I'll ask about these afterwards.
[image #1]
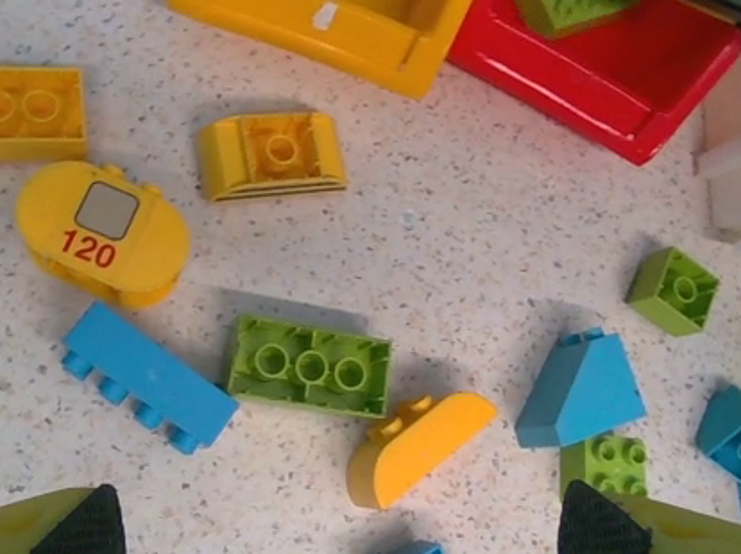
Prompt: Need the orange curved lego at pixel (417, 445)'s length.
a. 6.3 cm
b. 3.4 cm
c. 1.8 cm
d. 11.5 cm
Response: a. 6.3 cm

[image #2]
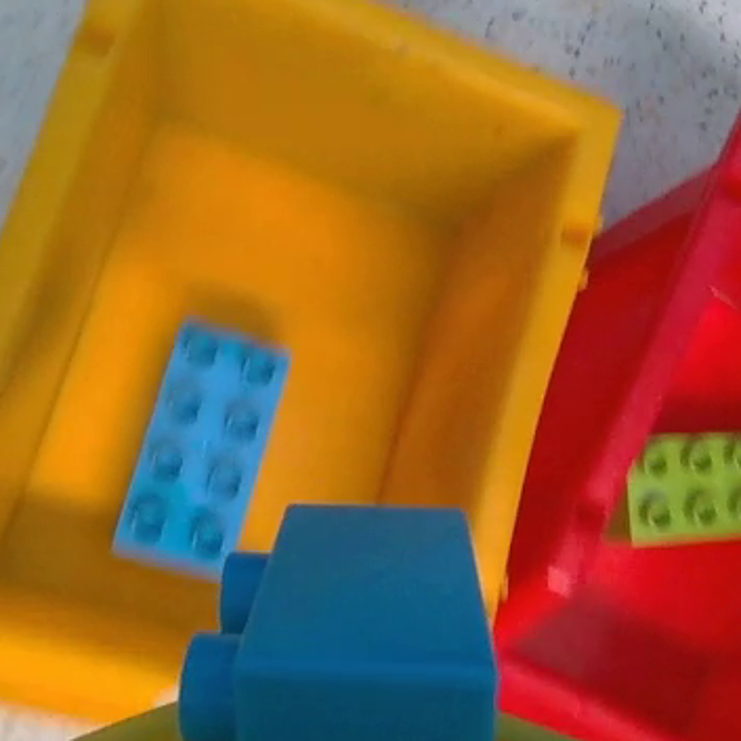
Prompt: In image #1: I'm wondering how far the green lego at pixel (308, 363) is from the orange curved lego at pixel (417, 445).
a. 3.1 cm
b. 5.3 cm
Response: b. 5.3 cm

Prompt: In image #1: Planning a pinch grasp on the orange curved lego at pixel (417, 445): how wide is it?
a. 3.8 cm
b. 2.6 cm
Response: b. 2.6 cm

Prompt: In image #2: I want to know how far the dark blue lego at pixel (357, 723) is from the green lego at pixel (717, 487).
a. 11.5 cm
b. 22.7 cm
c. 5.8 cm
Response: b. 22.7 cm

